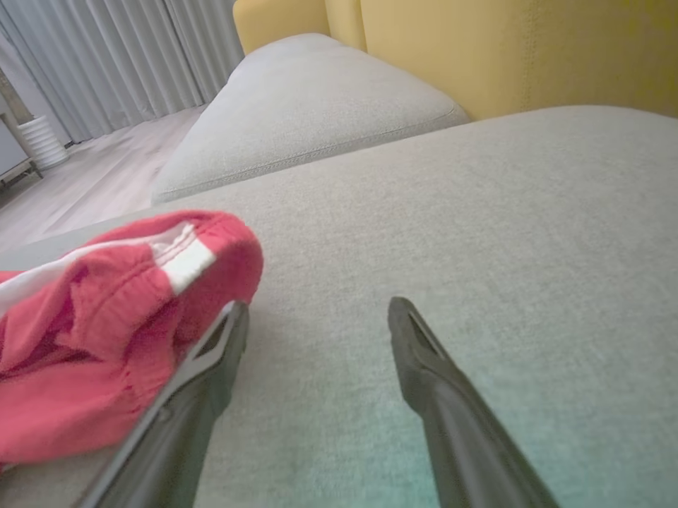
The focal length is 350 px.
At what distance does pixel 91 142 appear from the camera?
3.247 metres

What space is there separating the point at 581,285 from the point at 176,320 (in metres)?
0.184

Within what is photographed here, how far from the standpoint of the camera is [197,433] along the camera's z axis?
6.7cm

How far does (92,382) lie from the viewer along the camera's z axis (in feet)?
0.452

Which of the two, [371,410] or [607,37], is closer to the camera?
[371,410]

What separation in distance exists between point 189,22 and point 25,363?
3.775 meters

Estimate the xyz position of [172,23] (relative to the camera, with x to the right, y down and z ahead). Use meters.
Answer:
(-1.459, -2.026, 3.062)

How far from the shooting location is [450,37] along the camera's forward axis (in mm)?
633

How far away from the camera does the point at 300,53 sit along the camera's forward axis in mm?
1355

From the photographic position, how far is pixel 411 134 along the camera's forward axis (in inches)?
21.78

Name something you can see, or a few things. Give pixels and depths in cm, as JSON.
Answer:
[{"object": "yellow backrest", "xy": [532, 49], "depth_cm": 47.5}, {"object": "waistband", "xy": [171, 262], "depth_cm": 12.6}]

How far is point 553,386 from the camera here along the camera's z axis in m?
0.134

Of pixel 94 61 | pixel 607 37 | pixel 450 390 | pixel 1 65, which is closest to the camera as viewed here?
pixel 450 390

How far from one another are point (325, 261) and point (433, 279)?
65mm

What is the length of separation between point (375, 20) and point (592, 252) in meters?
1.246

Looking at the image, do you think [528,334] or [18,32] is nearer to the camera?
[528,334]

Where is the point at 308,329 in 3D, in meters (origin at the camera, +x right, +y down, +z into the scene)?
(-0.016, 0.039, 0.175)

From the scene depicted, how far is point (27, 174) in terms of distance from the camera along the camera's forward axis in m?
2.639
